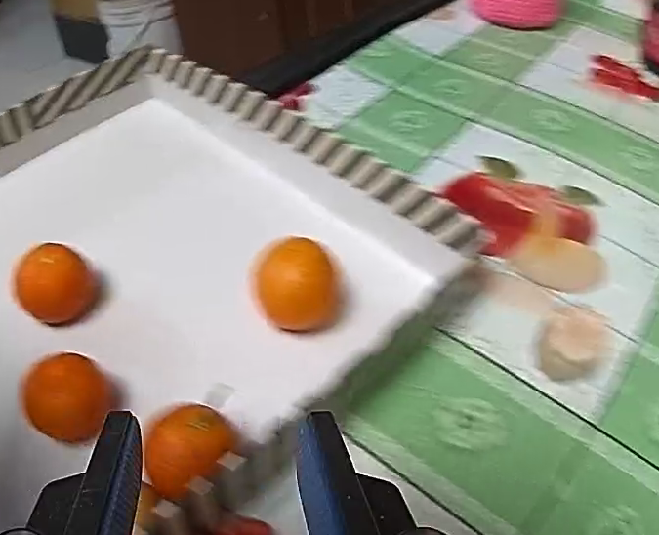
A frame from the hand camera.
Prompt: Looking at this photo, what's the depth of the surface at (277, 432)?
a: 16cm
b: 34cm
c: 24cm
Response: a: 16cm

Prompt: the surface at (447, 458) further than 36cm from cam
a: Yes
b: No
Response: b: No

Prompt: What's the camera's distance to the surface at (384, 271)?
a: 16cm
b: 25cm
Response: b: 25cm

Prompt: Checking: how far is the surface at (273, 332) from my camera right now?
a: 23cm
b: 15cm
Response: a: 23cm

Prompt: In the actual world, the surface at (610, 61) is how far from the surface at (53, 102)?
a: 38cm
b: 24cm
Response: a: 38cm

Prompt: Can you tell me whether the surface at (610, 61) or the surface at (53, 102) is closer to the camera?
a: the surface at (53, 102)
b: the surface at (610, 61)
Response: a: the surface at (53, 102)

